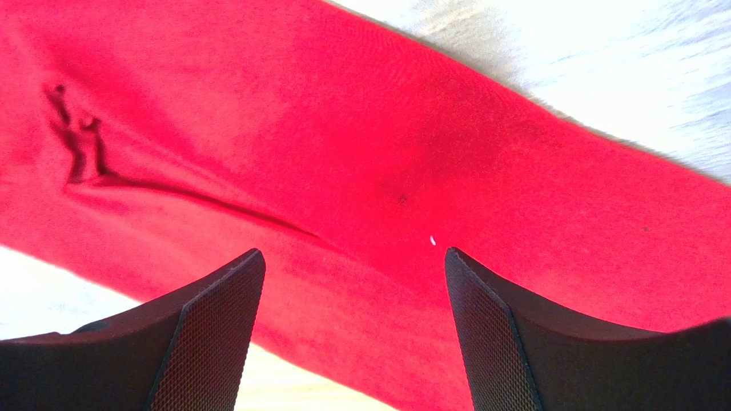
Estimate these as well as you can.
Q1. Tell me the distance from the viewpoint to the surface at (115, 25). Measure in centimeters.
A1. ~18.7 cm

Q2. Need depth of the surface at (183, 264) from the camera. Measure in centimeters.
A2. ~25.6 cm

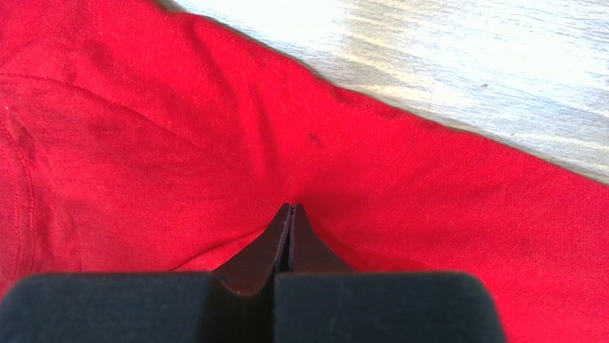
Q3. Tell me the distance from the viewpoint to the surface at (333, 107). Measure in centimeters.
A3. ~15.0 cm

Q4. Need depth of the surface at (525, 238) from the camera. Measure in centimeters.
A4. ~15.5 cm

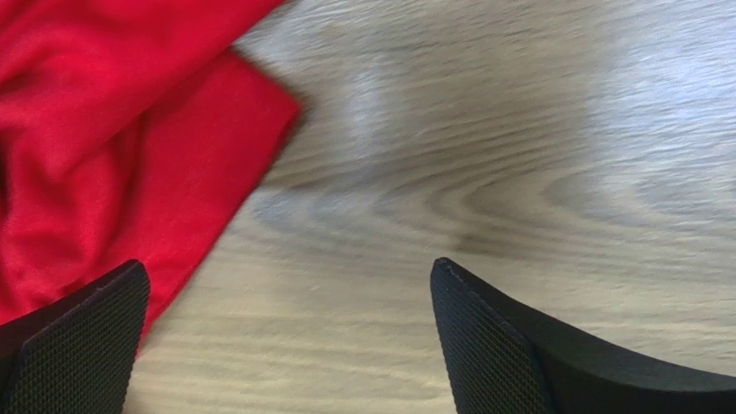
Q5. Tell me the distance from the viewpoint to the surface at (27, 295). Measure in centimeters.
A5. ~18.0 cm

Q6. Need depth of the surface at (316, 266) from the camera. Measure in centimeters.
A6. ~17.8 cm

